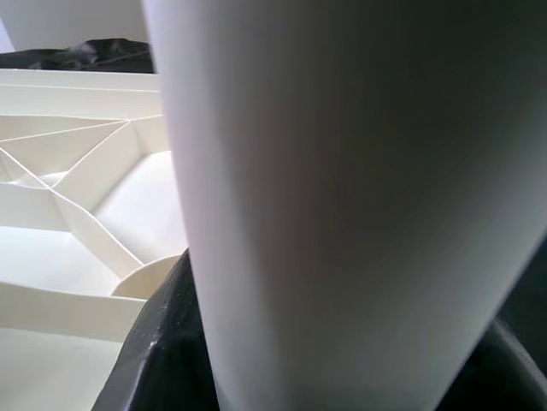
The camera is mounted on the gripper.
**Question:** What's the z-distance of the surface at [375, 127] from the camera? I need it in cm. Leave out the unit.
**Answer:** 4.0

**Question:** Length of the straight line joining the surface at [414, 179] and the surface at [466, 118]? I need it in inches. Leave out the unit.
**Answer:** 0.4

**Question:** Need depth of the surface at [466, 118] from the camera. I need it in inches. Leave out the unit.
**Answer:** 1.6

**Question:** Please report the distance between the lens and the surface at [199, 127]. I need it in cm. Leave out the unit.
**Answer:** 4.8

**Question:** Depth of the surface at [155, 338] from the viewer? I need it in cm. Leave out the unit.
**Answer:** 5.9

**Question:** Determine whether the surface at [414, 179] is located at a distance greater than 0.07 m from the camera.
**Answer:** No

